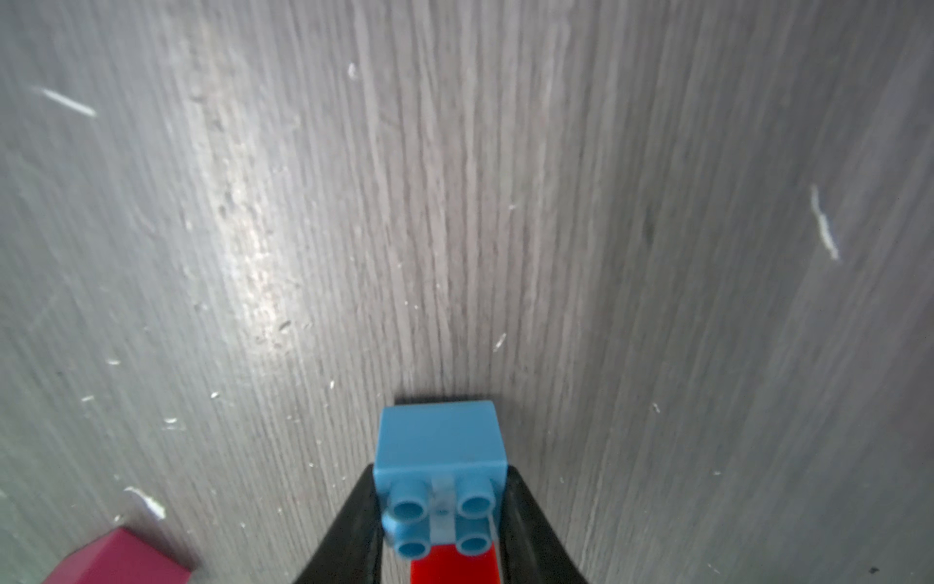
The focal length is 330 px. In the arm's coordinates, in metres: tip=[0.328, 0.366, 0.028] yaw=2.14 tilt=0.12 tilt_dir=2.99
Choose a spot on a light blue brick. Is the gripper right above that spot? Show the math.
Light blue brick: at (439, 469)
Going straight down, the gripper lands at: (456, 480)
Offset right in the image ≈ -0.005 m
Offset up in the image ≈ 0.018 m
Image right, in the arm's axes = (cos(yaw), sin(yaw)) = (cos(2.14), sin(2.14)) = (-0.539, 0.842)
Image up, in the arm's axes = (-sin(yaw), cos(yaw)) = (-0.842, -0.539)
Move = offset right × image right + offset up × image up = -0.005 × (-0.539, 0.842) + 0.018 × (-0.842, -0.539) = (-0.012, -0.014) m
Target = tip + move = (0.328, 0.366) + (-0.012, -0.014) = (0.316, 0.352) m
Length of the move = √((-0.012)² + (-0.014)²) = 0.018 m
Lined up (within 0.02 m)? 0.018 < 0.02, so yes
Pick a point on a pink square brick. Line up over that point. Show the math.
Pink square brick: at (115, 560)
Going straight down, the gripper lands at: (456, 480)
Offset right in the image ≈ -0.111 m
Offset up in the image ≈ -0.034 m
Image right, in the arm's axes = (cos(yaw), sin(yaw)) = (cos(2.14), sin(2.14)) = (-0.539, 0.842)
Image up, in the arm's axes = (-sin(yaw), cos(yaw)) = (-0.842, -0.539)
Move = offset right × image right + offset up × image up = -0.111 × (-0.539, 0.842) + (-0.034) × (-0.842, -0.539) = (0.088, -0.075) m
Target = tip + move = (0.328, 0.366) + (0.088, -0.075) = (0.416, 0.291) m
Length of the move = √(0.088² + (-0.075)²) = 0.116 m
Lined up before moving (within 0.02 m)? 0.116 ≥ 0.02, so no
